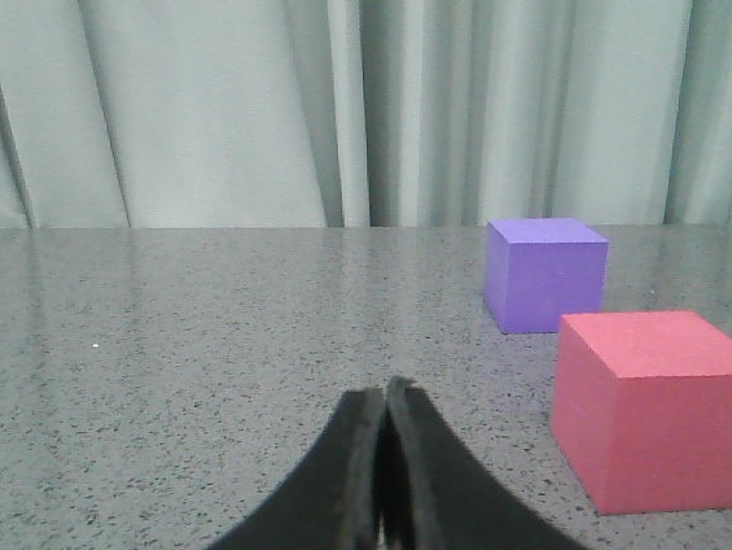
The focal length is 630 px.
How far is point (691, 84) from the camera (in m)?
0.643
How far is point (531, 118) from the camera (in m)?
0.643
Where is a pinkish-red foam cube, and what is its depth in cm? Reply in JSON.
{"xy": [663, 402], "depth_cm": 23.0}
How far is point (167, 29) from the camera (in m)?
0.590
